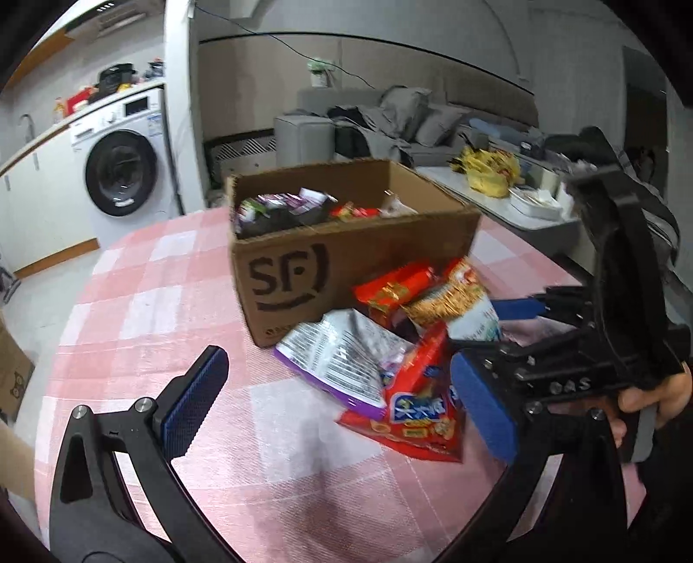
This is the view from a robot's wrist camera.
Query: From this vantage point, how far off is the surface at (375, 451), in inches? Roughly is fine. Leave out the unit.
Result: 7
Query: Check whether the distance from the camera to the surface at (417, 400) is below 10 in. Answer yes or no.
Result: Yes
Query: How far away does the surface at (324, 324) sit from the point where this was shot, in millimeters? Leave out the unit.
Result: 196
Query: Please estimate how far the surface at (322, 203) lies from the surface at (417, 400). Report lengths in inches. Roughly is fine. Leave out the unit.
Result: 7
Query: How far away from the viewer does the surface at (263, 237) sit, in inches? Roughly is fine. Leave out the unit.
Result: 7
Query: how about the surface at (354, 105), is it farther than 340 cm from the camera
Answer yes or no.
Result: No
